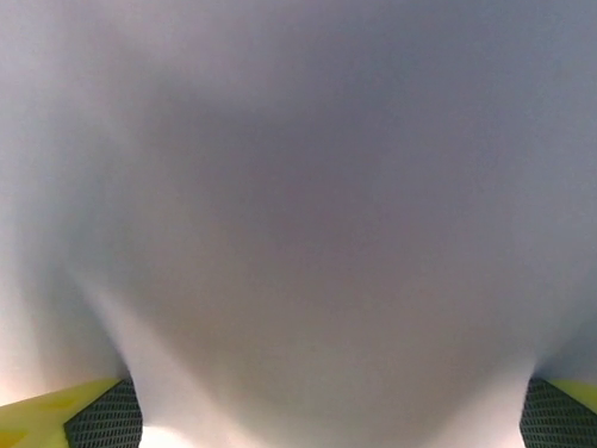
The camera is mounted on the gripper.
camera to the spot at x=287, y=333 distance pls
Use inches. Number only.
3.4
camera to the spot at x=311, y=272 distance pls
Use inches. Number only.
3.2
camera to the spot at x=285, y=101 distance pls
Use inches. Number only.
2.7
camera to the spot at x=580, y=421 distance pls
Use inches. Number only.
2.8
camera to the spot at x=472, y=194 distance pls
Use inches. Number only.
2.9
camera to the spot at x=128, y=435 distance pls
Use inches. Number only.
3.6
